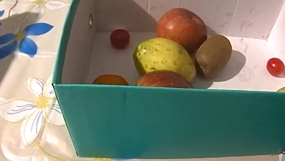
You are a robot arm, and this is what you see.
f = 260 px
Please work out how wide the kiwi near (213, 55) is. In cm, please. 4.0 cm.
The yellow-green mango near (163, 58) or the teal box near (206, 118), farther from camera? The yellow-green mango.
